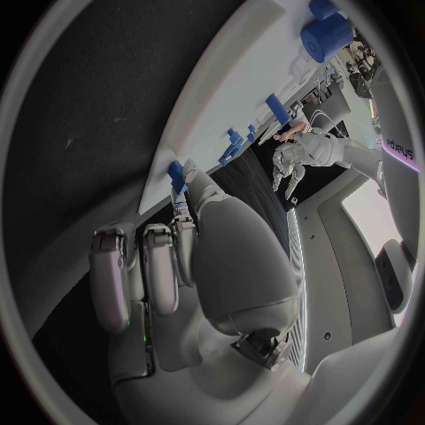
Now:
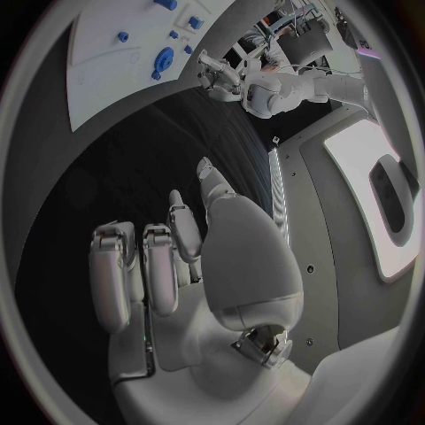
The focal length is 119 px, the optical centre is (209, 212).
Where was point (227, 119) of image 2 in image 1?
[251, 182]
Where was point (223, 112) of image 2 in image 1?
[248, 175]
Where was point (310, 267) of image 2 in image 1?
[327, 334]
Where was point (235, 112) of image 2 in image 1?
[258, 175]
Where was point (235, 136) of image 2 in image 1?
[258, 200]
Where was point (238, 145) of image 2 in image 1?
[261, 209]
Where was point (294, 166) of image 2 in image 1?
[312, 228]
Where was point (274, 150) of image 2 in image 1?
[292, 210]
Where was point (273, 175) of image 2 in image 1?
[291, 237]
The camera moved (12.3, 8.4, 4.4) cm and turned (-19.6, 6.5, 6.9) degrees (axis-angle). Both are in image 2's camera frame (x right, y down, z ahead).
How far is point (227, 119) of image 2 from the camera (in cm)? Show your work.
In image 1: (251, 182)
Lens distortion: too large to triangulate
Estimated depth ≈ 157.8 cm
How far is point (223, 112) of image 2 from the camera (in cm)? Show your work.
In image 1: (248, 175)
Lens distortion: too large to triangulate
Estimated depth ≈ 156.6 cm
